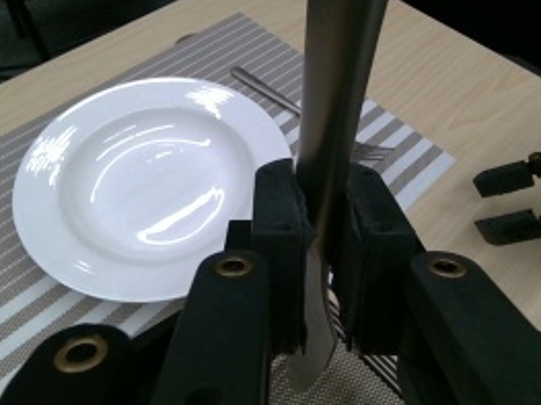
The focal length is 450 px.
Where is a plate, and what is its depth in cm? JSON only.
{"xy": [134, 181], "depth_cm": 37.1}
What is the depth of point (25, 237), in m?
0.307
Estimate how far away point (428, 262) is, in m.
0.073
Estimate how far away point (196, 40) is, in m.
0.497
